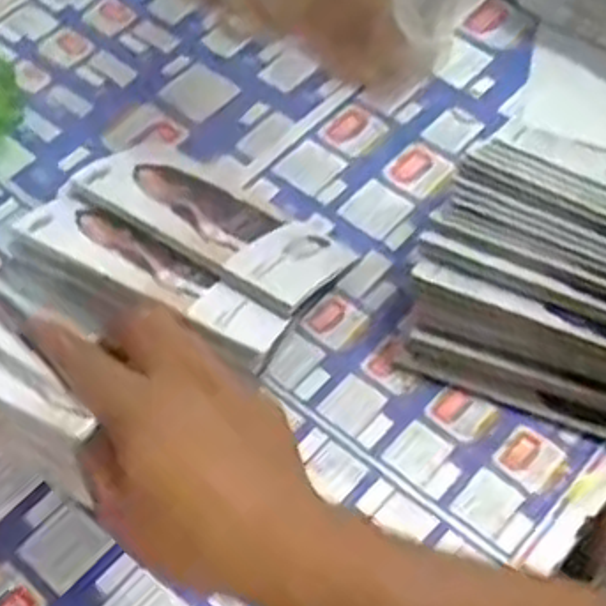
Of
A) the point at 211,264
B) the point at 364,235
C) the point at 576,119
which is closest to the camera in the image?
the point at 211,264

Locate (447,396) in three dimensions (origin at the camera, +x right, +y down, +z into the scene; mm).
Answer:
(88, 58, 638)

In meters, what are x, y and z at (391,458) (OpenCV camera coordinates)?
(0.052, 0.092, 0.610)

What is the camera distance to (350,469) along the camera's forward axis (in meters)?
0.601

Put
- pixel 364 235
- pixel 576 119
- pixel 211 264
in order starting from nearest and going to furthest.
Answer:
1. pixel 211 264
2. pixel 364 235
3. pixel 576 119

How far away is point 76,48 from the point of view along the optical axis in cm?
80.3

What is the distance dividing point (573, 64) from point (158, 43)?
0.328 meters

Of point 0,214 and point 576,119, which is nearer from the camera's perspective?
point 0,214

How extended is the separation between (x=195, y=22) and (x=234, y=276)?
291 mm

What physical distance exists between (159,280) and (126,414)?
226 millimetres

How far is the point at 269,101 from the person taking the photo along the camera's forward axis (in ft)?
2.545

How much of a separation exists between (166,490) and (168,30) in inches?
20.55

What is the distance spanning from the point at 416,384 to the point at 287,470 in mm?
249

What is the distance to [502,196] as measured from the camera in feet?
2.170

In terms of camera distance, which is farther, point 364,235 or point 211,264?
point 364,235

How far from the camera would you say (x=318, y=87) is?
0.779 meters

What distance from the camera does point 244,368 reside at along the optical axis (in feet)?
1.955

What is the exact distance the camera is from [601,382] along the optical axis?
2.036 feet

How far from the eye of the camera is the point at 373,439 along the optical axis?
2.022 ft

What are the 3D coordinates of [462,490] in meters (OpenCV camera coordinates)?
(0.092, 0.110, 0.608)

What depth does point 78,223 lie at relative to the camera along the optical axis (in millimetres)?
643

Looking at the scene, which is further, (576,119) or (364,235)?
(576,119)

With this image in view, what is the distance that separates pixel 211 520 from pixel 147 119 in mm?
441
